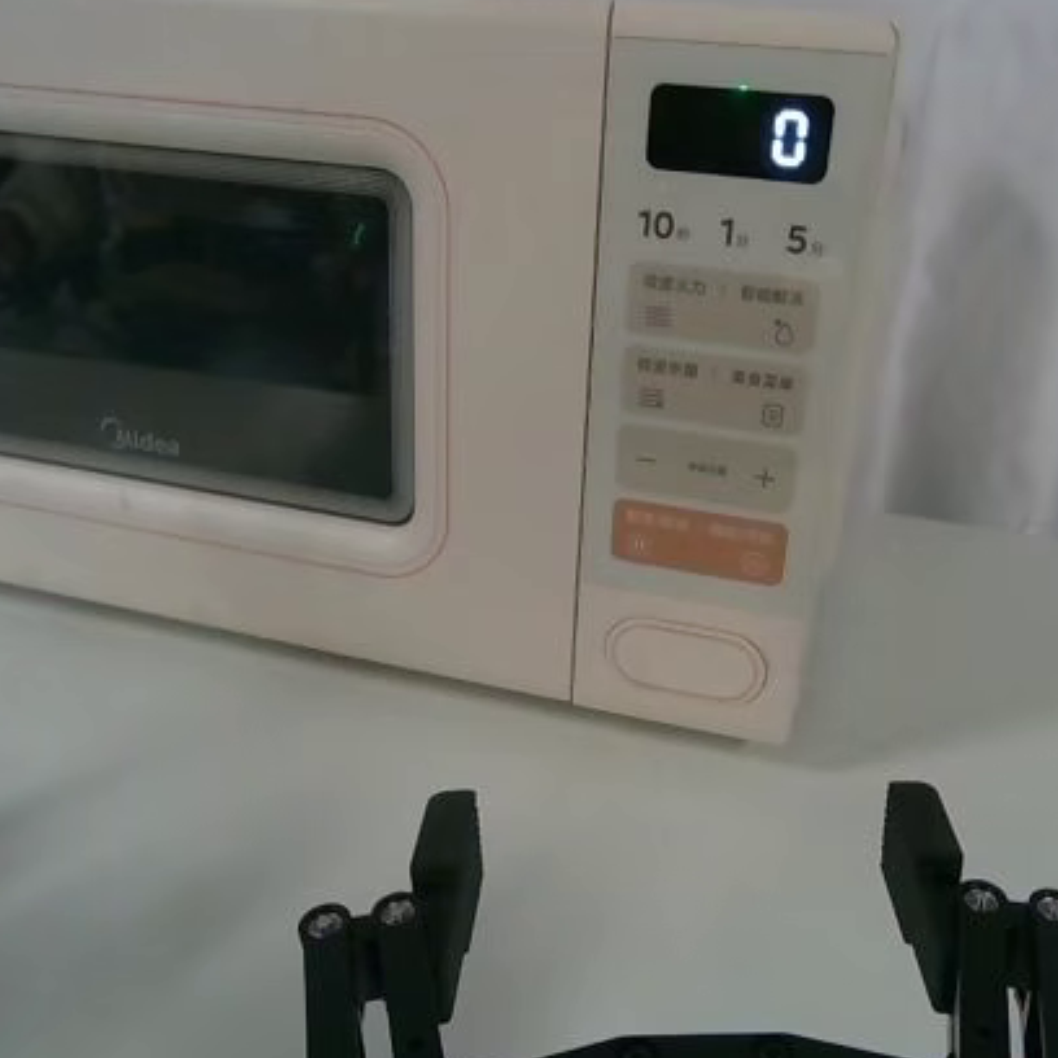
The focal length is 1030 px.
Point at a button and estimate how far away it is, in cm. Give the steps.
Position in the image: (685, 659)
Opposite edges: (609, 646), (767, 675)
Span in pixels = √((767 − 609)² + (675 − 646)²) = 161 px
Actual span ≈ 5.7 cm
Distance from the camera = focal length × actual span / span in pixels = 1030 × 5.7 / 161 = 36.5 cm
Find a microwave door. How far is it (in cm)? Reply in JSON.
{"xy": [193, 58], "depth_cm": 32.4}
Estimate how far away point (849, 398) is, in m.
0.322
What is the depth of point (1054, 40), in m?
0.573
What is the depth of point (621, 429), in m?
0.336
